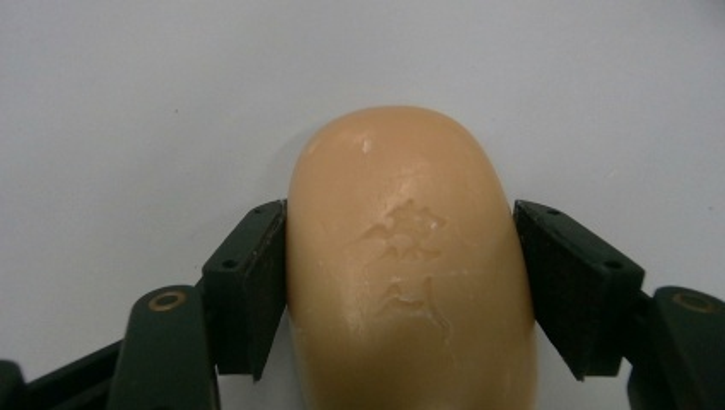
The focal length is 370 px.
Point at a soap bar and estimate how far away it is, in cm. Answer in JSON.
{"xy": [411, 315], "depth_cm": 7.2}
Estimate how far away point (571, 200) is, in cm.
11.4
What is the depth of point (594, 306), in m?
0.067
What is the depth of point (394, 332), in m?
0.071
